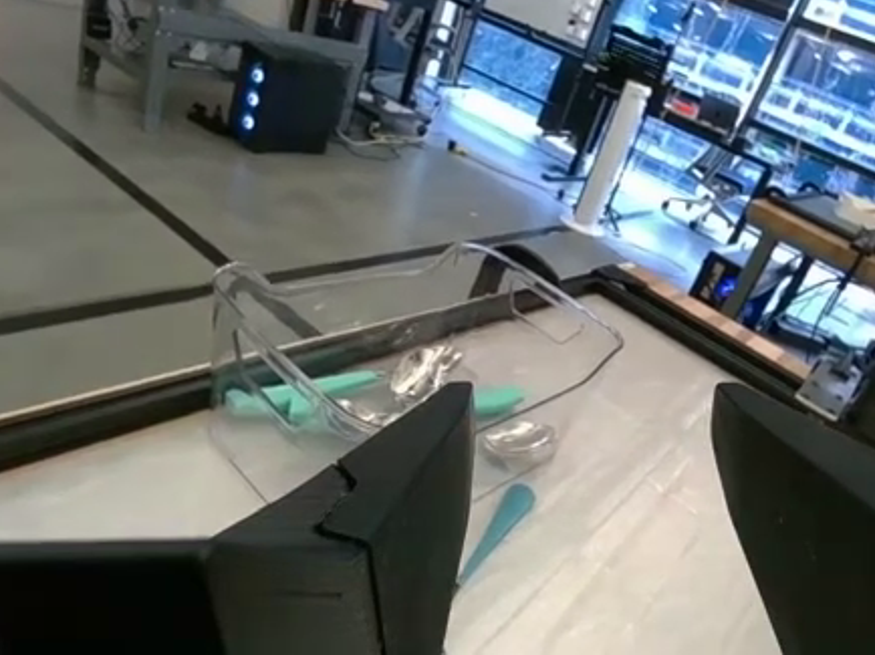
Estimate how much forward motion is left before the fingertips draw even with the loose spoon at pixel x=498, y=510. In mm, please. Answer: approx. 269 mm
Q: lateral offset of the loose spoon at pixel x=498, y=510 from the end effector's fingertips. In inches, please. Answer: left 1.4 in
